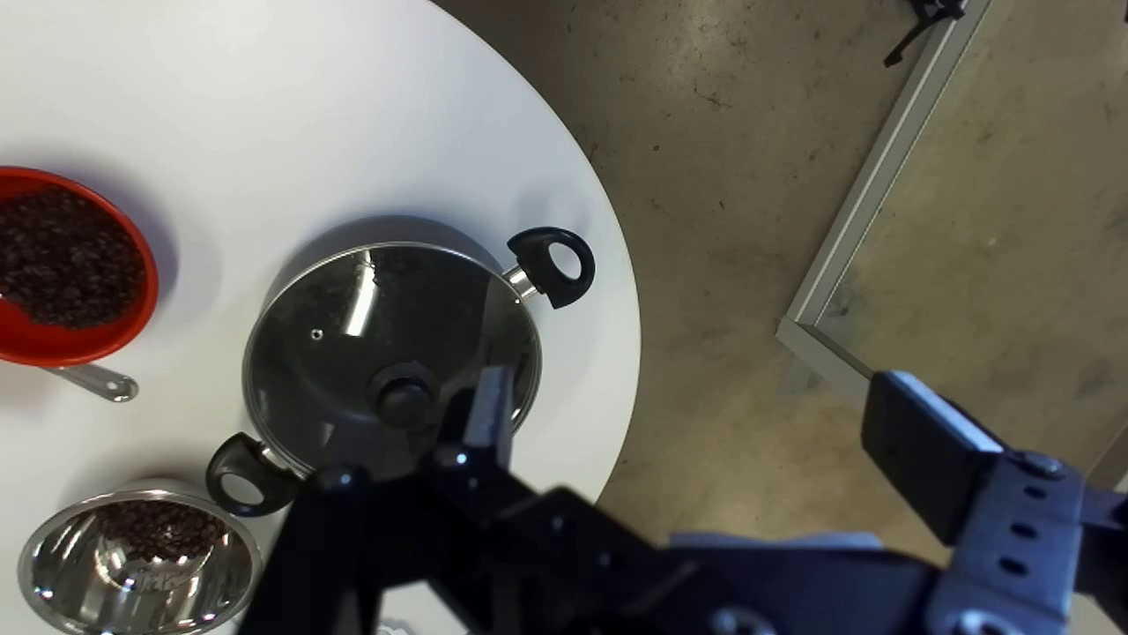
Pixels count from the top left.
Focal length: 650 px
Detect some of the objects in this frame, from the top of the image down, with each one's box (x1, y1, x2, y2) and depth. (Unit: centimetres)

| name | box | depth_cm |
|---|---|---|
| pot with glass lid | [206, 217, 595, 516] | 52.4 |
| metal spoon | [43, 364, 139, 403] | 59.1 |
| stainless steel bowl | [18, 479, 262, 635] | 59.6 |

